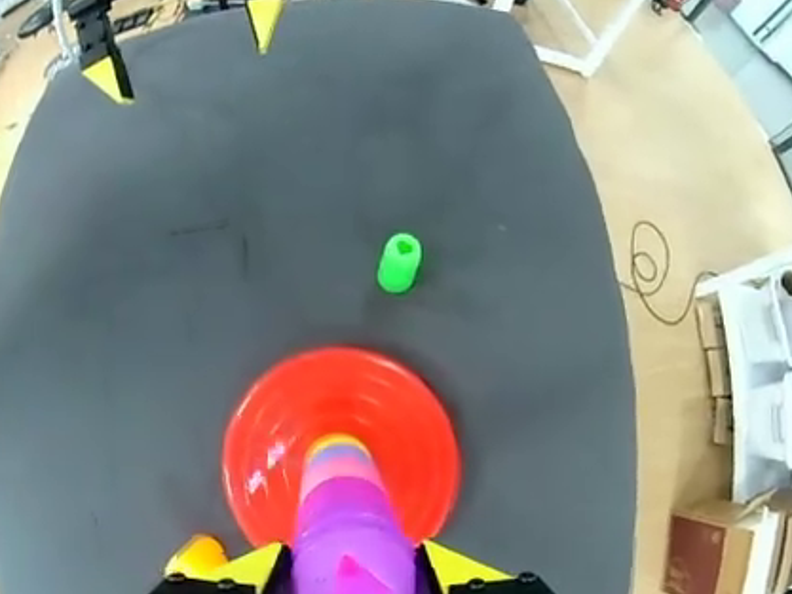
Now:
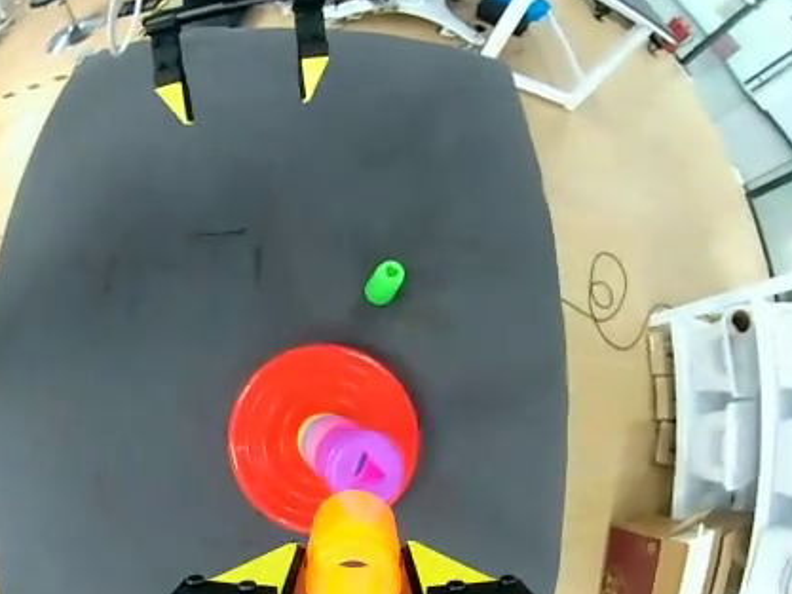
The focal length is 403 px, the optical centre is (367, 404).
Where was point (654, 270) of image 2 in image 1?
[694, 236]
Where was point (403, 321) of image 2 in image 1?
[426, 309]
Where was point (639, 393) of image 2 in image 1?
[692, 370]
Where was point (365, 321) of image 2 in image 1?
[381, 315]
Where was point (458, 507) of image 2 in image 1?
[508, 528]
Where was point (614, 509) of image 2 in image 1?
[675, 497]
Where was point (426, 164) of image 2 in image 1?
[434, 125]
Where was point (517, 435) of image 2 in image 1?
[575, 435]
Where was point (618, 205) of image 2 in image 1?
[649, 172]
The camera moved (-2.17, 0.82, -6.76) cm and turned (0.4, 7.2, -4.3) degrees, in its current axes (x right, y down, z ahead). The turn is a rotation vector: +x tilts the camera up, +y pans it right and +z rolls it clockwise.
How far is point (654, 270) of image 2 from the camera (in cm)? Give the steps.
Same point in image 1: (694, 236)
Lens distortion: too large to triangulate
Depth ≈ 132.6 cm
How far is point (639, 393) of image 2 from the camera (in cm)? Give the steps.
Same point in image 1: (692, 370)
Lens distortion: too large to triangulate
Depth ≈ 129.1 cm
